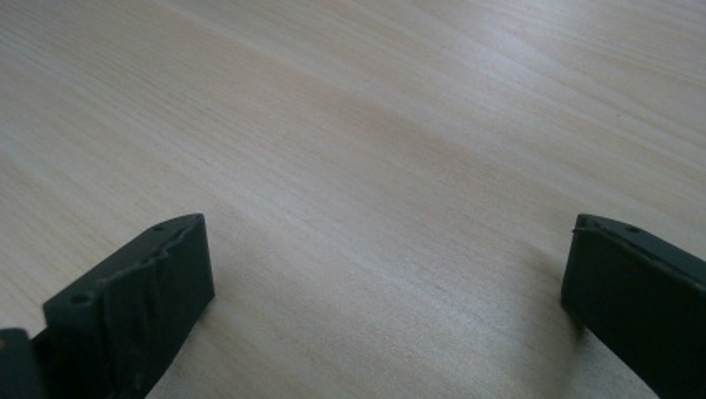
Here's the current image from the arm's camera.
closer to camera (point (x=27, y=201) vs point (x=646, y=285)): point (x=646, y=285)
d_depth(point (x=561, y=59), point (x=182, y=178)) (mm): 21
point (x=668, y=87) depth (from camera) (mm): 131
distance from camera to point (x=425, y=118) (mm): 127
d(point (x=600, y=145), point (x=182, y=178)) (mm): 140
